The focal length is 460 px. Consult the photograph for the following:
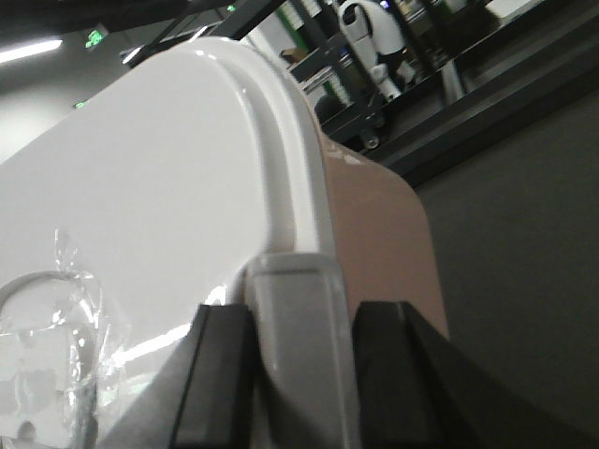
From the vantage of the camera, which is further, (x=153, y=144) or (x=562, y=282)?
(x=562, y=282)

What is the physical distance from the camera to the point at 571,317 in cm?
50.9

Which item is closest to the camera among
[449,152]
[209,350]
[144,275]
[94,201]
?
[209,350]

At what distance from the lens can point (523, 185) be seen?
0.764m

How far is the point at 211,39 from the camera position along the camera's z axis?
0.159 metres

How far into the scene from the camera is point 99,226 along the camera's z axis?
16.9 cm

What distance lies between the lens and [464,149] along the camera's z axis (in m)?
0.928

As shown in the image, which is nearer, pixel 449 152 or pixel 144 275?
pixel 144 275

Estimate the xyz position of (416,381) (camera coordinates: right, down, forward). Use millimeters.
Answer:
(20, 29, 79)

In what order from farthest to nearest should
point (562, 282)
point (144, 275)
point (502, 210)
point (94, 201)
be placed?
point (502, 210)
point (562, 282)
point (94, 201)
point (144, 275)

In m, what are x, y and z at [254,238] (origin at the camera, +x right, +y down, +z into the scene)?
(-0.011, 0.008, 0.115)

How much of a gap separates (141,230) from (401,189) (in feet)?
0.390

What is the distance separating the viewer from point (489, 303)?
23.76 inches

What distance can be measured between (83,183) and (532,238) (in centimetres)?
62.2

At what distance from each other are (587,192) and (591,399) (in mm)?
313

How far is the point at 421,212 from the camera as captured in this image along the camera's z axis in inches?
9.84

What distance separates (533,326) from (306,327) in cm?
52.7

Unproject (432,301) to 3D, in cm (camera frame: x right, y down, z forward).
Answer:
(6.1, 4.3, 21.3)

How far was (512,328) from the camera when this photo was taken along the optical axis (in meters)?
0.551

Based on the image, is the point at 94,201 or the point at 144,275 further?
the point at 94,201

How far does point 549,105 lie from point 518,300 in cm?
44.2

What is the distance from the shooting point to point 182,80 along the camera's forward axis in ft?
0.498

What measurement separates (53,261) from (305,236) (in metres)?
0.124
